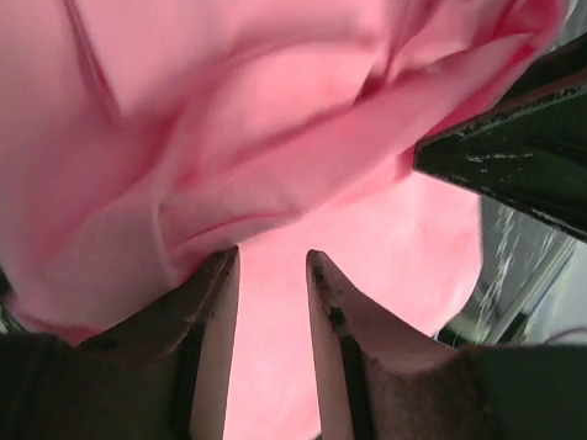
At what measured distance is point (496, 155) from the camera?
170mm

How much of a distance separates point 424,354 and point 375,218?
14.7 cm

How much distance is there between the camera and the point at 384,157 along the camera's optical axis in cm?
17.7

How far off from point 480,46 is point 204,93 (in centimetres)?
12.9

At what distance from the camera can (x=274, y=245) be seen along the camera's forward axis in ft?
0.577

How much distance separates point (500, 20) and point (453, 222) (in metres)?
0.107

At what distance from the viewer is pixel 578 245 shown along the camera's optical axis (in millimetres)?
780

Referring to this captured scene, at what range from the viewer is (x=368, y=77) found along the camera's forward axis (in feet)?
0.568

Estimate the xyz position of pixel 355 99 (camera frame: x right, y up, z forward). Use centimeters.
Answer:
(2.2, 4.4, 17.3)

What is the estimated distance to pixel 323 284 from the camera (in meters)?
0.112

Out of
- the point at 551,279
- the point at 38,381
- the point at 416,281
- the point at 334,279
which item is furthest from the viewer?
the point at 551,279

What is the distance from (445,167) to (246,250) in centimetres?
8.0

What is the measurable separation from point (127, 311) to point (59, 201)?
0.112 feet

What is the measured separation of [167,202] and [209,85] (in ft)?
0.112

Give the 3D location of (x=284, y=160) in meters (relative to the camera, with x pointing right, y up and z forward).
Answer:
(-0.003, 0.019, 0.149)

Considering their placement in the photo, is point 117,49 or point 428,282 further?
point 428,282

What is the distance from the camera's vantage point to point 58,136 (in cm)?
11.0

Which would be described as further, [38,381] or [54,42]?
[54,42]

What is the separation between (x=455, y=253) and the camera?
0.280 m

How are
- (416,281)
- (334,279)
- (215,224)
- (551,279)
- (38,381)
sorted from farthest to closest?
(551,279), (416,281), (215,224), (334,279), (38,381)

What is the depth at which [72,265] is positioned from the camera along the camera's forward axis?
118mm

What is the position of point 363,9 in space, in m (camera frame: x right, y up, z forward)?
(0.024, 0.073, 0.163)

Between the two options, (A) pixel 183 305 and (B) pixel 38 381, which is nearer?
(B) pixel 38 381
